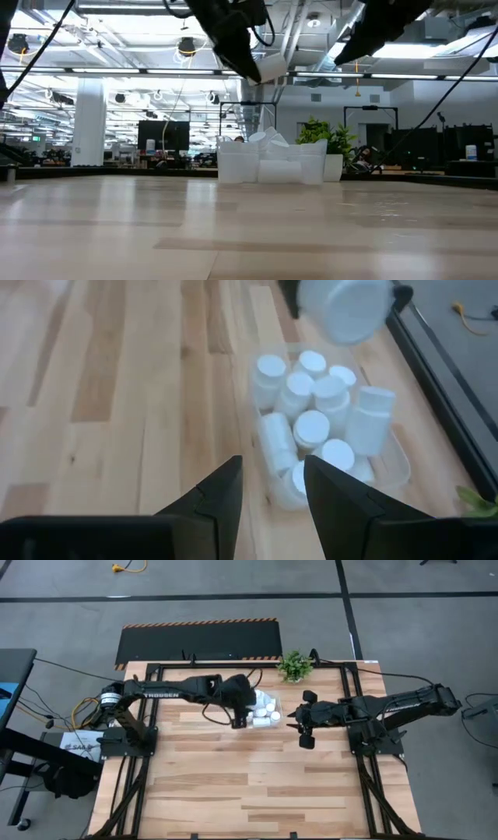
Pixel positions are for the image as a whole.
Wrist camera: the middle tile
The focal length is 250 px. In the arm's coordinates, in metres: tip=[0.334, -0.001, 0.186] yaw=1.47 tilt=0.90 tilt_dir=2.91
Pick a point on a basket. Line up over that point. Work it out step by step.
Basket: at (393, 463)
Where the gripper would land: (231, 528)
Gap right in the picture ≈ 0.223 m
Gap up in the picture ≈ 0.087 m
Picture right, in the arm's axes = (cos(yaw), sin(yaw)) = (cos(1.47), sin(1.47)) = (0.101, 0.995)
Picture up, in the arm's axes = (-sin(yaw), cos(yaw)) = (-0.995, 0.101)
Move = gap right × picture right + gap up × picture up = 0.223 × (0.101, 0.995) + 0.087 × (-0.995, 0.101) = (-0.064, 0.231) m
New position = tip + move = (0.334, -0.001) + (-0.064, 0.231) = (0.270, 0.230) m
Length of the move = √((-0.064)² + 0.231²) = 0.240 m
Lined up already (within 0.02 m)? 0.240 ≥ 0.02, so no
